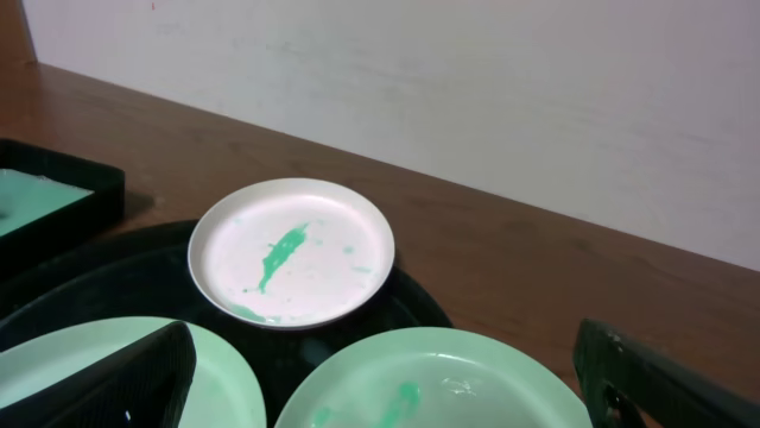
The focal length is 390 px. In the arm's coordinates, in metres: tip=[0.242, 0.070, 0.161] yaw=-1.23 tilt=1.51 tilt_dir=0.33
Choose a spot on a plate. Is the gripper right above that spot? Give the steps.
Plate: pixel (291, 250)
Spot straight below the gripper: below the image
Offset right in the image ≈ -0.065 m
Offset up in the image ≈ 0.238 m
Image right, in the arm's axes = (cos(yaw), sin(yaw)) = (cos(-1.23), sin(-1.23)) = (0.334, -0.942)
Image up, in the arm's axes = (-sin(yaw), cos(yaw)) = (0.942, 0.334)
Move = offset right × image right + offset up × image up = -0.065 × (0.334, -0.942) + 0.238 × (0.942, 0.334) = (0.202, 0.141) m
Goal = tip + move = (0.242, 0.070) + (0.202, 0.141) = (0.444, 0.211) m
Distance to move = √(0.202² + 0.141²) = 0.246 m
Lined up (within 0.02 m)? 0.246 ≥ 0.02, so no
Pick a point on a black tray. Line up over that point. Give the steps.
Black tray: pixel (120, 278)
Spot straight below the gripper: below the image
Offset right in the image ≈ -0.199 m
Offset up in the image ≈ 0.189 m
Image right, in the arm's axes = (cos(yaw), sin(yaw)) = (cos(-1.23), sin(-1.23)) = (0.334, -0.942)
Image up, in the arm's axes = (-sin(yaw), cos(yaw)) = (0.942, 0.334)
Move = offset right × image right + offset up × image up = -0.199 × (0.334, -0.942) + 0.189 × (0.942, 0.334) = (0.112, 0.251) m
Goal = tip + move = (0.242, 0.070) + (0.112, 0.251) = (0.354, 0.321) m
Distance to move = √(0.112² + 0.251²) = 0.275 m
Lined up before the move (within 0.02 m)? 0.275 ≥ 0.02, so no
